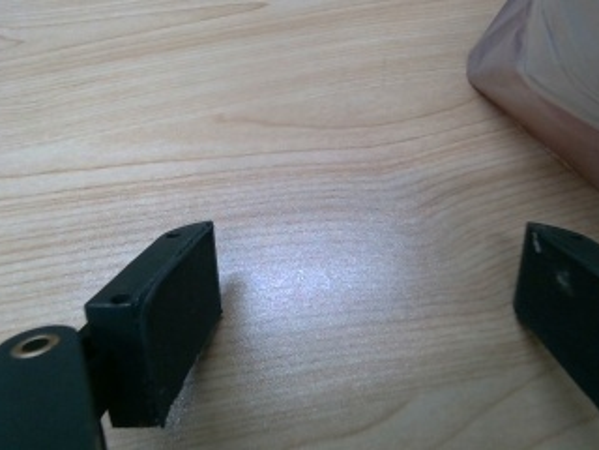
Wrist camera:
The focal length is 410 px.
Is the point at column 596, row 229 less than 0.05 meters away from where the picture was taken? No
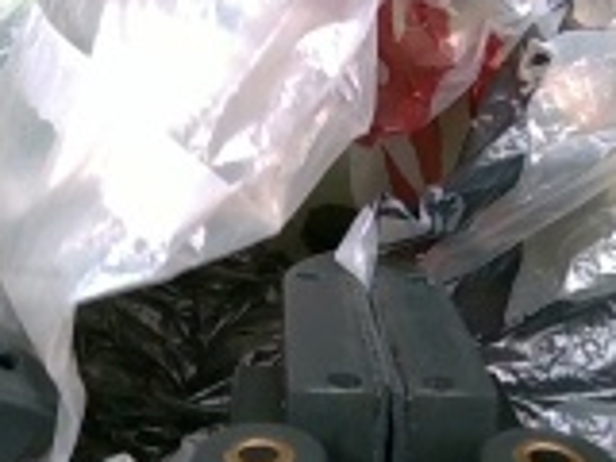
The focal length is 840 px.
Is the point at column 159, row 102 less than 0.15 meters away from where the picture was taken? Yes
